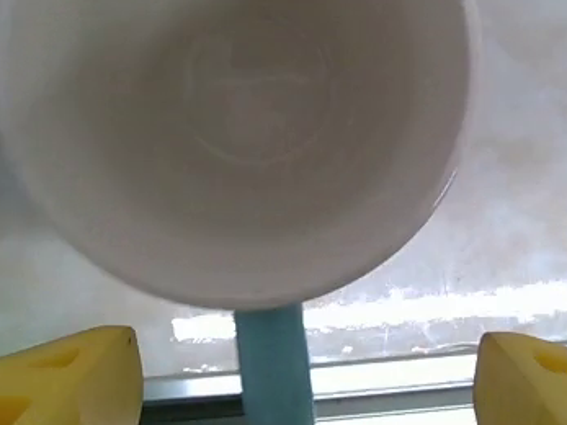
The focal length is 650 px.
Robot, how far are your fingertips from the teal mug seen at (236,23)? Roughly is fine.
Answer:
128 mm
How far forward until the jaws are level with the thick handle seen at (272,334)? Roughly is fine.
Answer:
18 mm
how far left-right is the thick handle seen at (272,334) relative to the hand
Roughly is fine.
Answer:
left 6 mm
